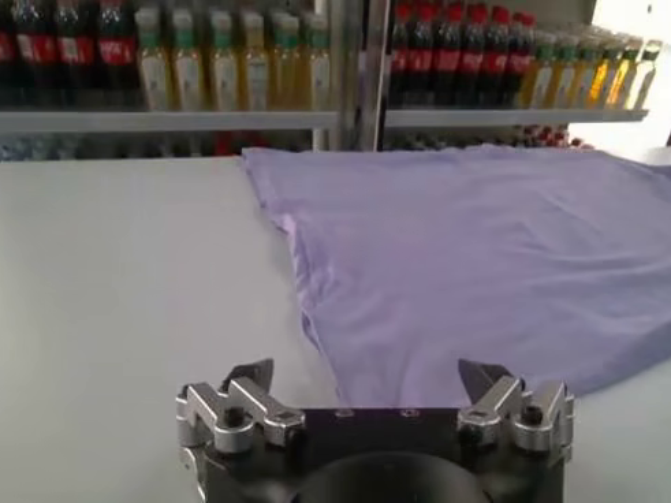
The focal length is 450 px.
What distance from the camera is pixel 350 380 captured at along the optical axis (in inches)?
9.68

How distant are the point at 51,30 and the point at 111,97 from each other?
5.91 inches

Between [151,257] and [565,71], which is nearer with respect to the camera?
[151,257]

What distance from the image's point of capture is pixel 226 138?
1.162 metres

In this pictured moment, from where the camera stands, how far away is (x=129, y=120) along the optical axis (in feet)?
3.144

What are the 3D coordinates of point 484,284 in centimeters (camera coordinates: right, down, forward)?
(11.3, 2.5, 33.9)

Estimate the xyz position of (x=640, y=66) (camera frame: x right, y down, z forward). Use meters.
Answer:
(0.868, -0.526, 1.272)

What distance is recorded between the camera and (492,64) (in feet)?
3.788

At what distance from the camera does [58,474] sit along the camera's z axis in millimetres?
192

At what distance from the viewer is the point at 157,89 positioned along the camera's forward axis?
3.163ft

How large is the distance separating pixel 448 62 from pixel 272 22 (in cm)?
43.9

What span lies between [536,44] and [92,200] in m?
1.178

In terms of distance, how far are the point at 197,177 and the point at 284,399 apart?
32.2 centimetres

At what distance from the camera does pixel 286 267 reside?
34.4cm

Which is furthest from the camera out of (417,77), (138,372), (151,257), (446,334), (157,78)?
(417,77)

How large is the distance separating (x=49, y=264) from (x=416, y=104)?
1.007 meters

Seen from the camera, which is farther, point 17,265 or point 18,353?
point 17,265

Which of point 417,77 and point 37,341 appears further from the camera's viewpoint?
point 417,77

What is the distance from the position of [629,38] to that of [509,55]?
41.6cm

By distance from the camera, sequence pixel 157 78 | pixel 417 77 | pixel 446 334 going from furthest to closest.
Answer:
pixel 417 77 > pixel 157 78 > pixel 446 334

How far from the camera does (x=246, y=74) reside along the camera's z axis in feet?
3.292

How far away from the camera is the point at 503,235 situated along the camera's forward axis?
41.2 centimetres

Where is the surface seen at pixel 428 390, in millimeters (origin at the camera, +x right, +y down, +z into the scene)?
(51, 76, 244)
